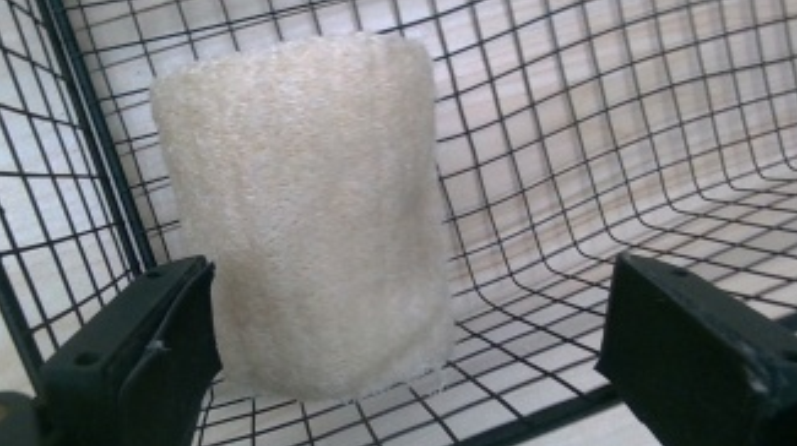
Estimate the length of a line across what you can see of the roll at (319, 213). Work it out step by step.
True size ~ 7.3 cm
Opposite edges: (282, 45), (361, 397)
Size in the image = sqrt((361 - 282)**2 + (397 - 45)**2) = 361 px
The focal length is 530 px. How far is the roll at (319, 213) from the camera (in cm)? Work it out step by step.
Depth = focal length * true size / size in the image = 530 * 7.3 / 361 = 10.7 cm
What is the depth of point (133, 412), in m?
0.069
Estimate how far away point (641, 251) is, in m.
0.192
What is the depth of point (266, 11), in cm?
15.9
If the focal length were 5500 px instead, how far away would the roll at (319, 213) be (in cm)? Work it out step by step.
Depth = focal length * true size / size in the image = 5500 * 7.3 / 361 = 111.2 cm
